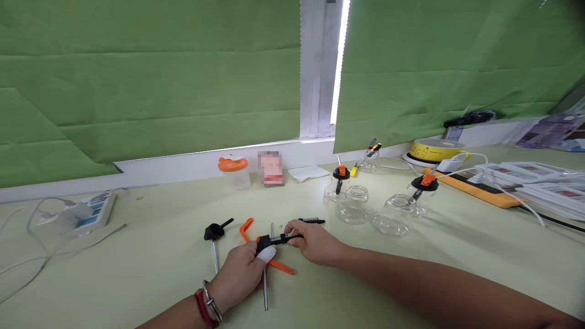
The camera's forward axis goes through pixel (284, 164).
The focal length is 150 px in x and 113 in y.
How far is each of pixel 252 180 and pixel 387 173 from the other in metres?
0.52

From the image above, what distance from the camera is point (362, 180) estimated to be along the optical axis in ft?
1.71

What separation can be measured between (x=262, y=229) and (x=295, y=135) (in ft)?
1.41

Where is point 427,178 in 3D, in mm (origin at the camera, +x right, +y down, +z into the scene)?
(314, 40, 320)

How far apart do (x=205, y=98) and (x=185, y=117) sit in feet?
0.33

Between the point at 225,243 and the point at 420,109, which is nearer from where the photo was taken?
the point at 225,243

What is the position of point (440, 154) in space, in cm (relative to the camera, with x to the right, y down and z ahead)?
(59.5, -5.2, 55.6)

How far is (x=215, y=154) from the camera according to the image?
1.665 ft

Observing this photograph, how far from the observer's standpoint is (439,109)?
633 mm

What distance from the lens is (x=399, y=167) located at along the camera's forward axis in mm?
593

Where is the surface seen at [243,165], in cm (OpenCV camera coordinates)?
(-13.1, 0.6, 46.8)

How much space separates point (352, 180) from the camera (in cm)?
52.0

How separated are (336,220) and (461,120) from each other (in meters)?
0.88

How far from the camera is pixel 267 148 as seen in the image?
57.0 centimetres

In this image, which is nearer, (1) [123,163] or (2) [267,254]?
(2) [267,254]

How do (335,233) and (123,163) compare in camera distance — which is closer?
(335,233)

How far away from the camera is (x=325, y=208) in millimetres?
405

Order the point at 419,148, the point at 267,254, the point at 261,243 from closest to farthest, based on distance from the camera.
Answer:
the point at 267,254, the point at 261,243, the point at 419,148

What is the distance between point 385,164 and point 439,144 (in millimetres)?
230

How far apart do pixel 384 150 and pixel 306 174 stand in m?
0.43

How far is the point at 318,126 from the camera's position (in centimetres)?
62.3

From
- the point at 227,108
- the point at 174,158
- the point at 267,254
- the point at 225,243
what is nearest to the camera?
the point at 267,254

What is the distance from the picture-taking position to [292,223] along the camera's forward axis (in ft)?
0.99
